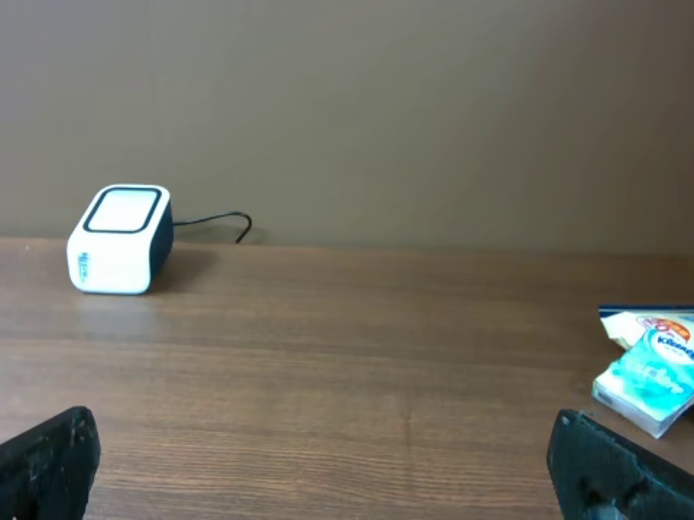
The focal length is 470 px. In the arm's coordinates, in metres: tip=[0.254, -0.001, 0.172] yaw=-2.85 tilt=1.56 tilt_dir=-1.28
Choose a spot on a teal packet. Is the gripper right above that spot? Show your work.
Teal packet: pixel (654, 379)
Where the gripper would land: below the picture
Gap right in the picture ≈ 0.251 m
Gap up in the picture ≈ 0.208 m
Picture right, in the arm's axes = (cos(yaw), sin(yaw)) = (cos(-2.85), sin(-2.85)) = (-0.958, -0.287)
Picture up, in the arm's axes = (-sin(yaw), cos(yaw)) = (0.287, -0.958)
Move = gap right · picture right + gap up · picture up = 0.251 · (-0.958, -0.287) + 0.208 · (0.287, -0.958) = (-0.181, -0.271) m
Target = tip + move = (0.254, -0.001) + (-0.181, -0.271) = (0.073, -0.272) m
Length of the move = √((-0.181)² + (-0.271)²) = 0.326 m
Lined up (within 0.02 m)? 0.326 ≥ 0.02, so no
